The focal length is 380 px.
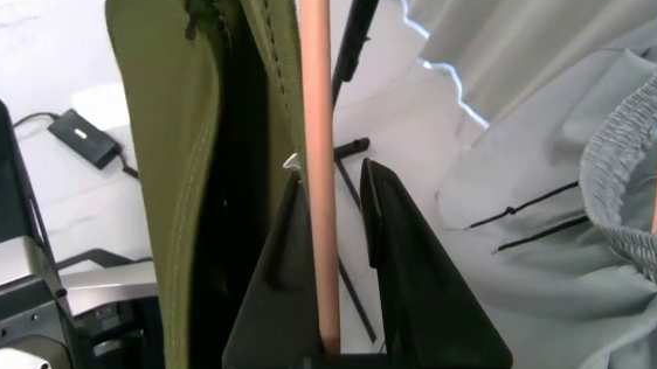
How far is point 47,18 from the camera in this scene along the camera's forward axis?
130.3 cm

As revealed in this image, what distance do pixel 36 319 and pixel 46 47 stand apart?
1.244 metres

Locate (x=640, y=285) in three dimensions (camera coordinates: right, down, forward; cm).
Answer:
(21.2, 6.9, 26.5)

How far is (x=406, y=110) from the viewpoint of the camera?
4.700 feet

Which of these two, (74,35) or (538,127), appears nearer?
(538,127)

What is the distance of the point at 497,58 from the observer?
4.138ft

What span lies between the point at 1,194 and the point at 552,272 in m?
0.609

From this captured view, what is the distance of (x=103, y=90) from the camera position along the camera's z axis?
1.244 metres

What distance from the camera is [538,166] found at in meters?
0.550

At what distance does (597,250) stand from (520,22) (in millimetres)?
1047

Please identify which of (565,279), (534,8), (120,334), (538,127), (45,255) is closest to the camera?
(565,279)

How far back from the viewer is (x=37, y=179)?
1095 mm

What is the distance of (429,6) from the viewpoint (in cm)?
145.2

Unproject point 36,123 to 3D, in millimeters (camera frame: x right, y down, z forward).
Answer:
(-944, -199, 1156)

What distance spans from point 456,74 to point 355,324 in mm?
1019

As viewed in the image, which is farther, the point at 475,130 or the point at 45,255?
the point at 475,130

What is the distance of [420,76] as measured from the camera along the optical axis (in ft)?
4.940

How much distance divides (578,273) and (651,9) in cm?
83.7

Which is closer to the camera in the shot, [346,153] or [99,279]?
[99,279]

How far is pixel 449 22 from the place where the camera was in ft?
4.385

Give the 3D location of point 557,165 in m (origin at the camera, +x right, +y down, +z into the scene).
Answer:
(0.298, -0.025, 0.503)

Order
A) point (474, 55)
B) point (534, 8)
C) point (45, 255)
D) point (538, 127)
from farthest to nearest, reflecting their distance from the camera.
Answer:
point (474, 55)
point (534, 8)
point (538, 127)
point (45, 255)

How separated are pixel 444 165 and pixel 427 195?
0.144 metres
